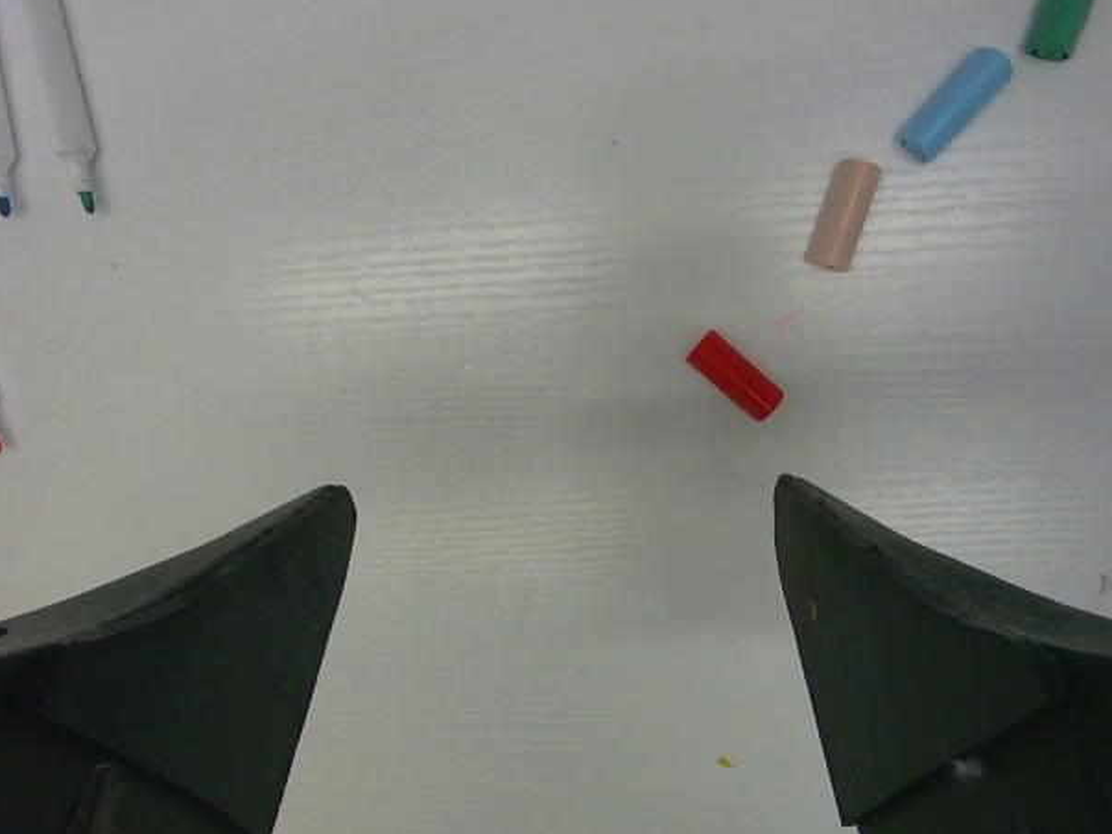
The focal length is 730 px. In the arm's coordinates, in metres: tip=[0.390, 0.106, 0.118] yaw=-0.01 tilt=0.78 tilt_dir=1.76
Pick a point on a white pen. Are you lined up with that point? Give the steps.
White pen: at (69, 104)
Where the gripper would land, going straight down: (624, 431)
Error right in the picture ~ -0.192 m
Error up in the picture ~ 0.113 m
Picture right, in the arm's axes = (cos(yaw), sin(yaw)) = (cos(-0.01), sin(-0.01)) = (1.000, -0.010)
Picture up, in the arm's axes = (-sin(yaw), cos(yaw)) = (0.010, 1.000)
Move = error right * picture right + error up * picture up = -0.192 * (1.000, -0.010) + 0.113 * (0.010, 1.000) = (-0.191, 0.115) m
Target = tip + move = (0.390, 0.106) + (-0.191, 0.115) = (0.199, 0.221) m
Distance to move = sqrt((-0.191)**2 + 0.115**2) = 0.223 m
Lined up (within 0.02 m)? 0.223 >= 0.02, so no
